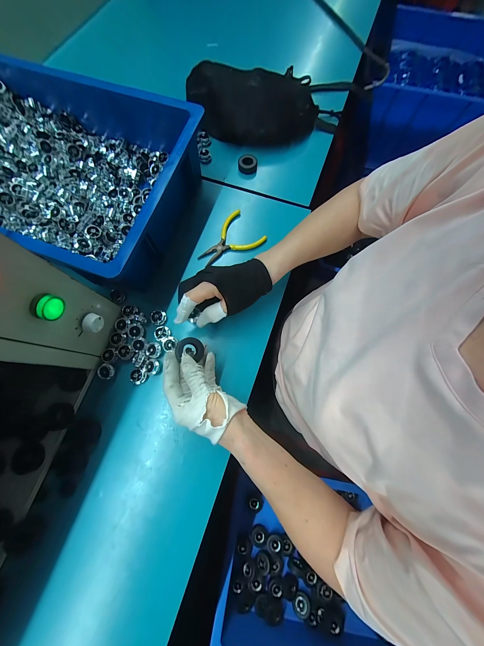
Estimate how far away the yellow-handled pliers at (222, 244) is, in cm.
42.3
